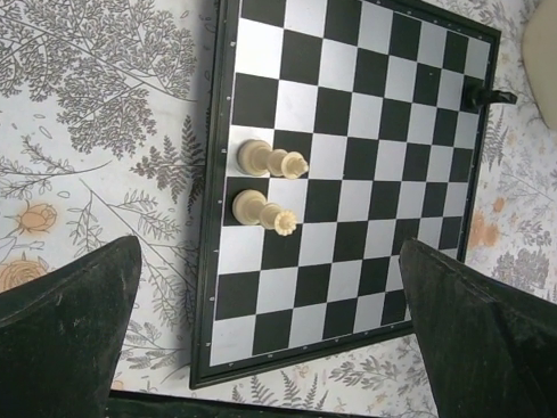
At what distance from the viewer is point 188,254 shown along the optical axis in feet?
1.079

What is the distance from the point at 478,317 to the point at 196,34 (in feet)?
0.876

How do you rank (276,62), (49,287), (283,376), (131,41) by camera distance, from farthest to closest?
(283,376) → (276,62) → (131,41) → (49,287)

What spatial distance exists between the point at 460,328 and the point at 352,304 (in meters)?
0.310

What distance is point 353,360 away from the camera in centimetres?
45.5

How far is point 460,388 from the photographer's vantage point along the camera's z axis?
10.2 centimetres

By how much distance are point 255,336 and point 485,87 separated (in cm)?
33.7

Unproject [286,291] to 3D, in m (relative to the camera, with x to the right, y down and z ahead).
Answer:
(0.006, 0.065, 0.360)

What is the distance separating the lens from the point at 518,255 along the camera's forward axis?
601mm

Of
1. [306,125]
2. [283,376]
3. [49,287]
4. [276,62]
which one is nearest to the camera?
[49,287]

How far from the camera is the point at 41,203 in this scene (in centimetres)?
26.7

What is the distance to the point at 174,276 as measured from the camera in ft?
1.069

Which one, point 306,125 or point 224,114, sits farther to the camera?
point 306,125

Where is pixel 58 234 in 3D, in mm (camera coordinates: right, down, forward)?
(-137, 16, 276)

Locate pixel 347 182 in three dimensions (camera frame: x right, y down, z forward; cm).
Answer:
(5.8, -2.2, 37.3)

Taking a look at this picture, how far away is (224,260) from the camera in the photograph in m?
0.323

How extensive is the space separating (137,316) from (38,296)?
9.35 inches

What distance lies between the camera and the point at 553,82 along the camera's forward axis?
50.6 cm

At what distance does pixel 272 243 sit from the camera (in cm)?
34.3

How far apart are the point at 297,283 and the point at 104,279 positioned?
0.843 ft

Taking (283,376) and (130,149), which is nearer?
(130,149)

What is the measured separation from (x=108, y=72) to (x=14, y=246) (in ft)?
0.393
